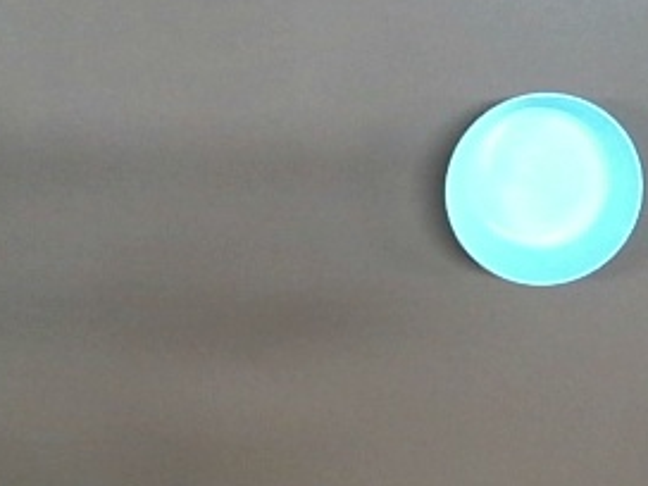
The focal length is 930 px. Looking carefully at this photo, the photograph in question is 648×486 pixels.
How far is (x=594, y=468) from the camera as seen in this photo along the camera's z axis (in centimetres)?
64.5

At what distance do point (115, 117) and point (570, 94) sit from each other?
30.1 centimetres

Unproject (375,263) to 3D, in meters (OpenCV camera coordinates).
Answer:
(0.036, 0.014, 0.631)

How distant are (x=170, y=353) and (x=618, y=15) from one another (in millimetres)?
382

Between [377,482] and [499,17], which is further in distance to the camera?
[377,482]

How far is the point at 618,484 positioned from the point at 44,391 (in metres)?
0.424

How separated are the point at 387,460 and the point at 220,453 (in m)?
0.123

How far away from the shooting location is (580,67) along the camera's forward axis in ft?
1.899

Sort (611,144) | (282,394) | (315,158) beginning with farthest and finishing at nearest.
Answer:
1. (282,394)
2. (315,158)
3. (611,144)

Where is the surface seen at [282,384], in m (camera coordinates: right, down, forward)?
(-0.029, 0.102, 0.663)

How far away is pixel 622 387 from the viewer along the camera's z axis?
24.68 inches

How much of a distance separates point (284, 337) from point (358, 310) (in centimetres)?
5.6

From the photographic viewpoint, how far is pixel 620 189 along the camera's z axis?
566mm

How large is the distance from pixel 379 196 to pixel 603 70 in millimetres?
166

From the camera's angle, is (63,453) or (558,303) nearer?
(558,303)

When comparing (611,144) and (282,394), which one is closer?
(611,144)

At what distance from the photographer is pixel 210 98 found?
2.031ft

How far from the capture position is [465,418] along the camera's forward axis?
2.131 feet

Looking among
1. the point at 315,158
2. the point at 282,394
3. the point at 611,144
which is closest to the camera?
the point at 611,144

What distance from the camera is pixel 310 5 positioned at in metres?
0.594

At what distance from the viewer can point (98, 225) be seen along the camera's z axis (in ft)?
2.143

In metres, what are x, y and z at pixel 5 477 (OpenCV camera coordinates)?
(-0.241, 0.179, 0.716)

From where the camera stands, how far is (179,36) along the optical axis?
61.2 centimetres
